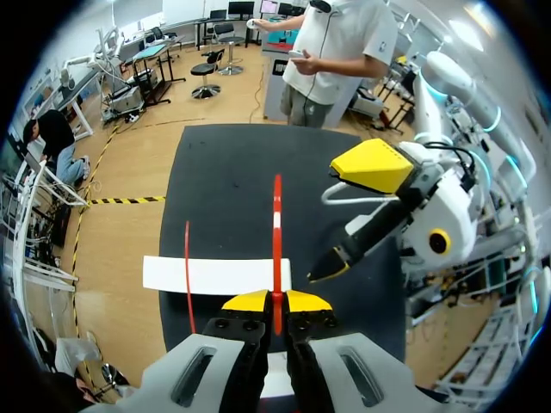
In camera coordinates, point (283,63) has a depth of 1068 millimeters.
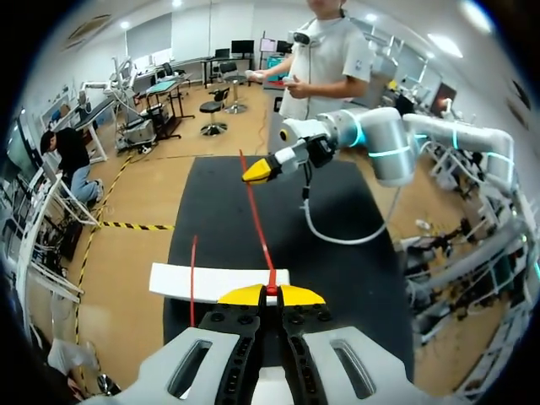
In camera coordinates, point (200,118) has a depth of 2337 millimeters.
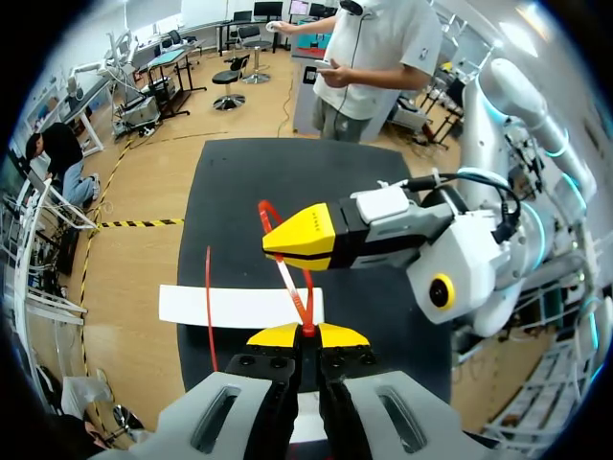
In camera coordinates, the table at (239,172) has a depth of 505 millimeters.
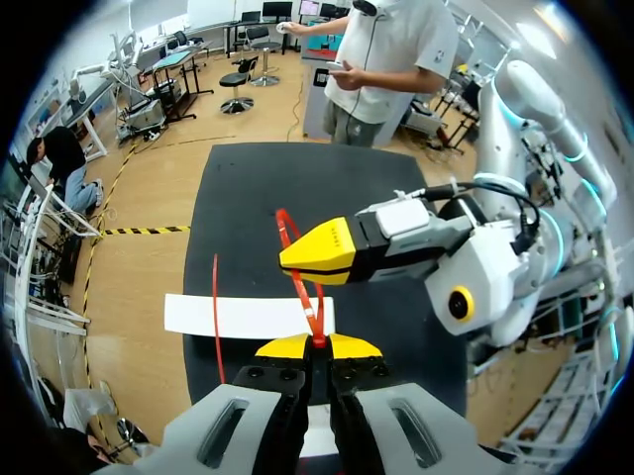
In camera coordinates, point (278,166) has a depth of 534 millimeters.
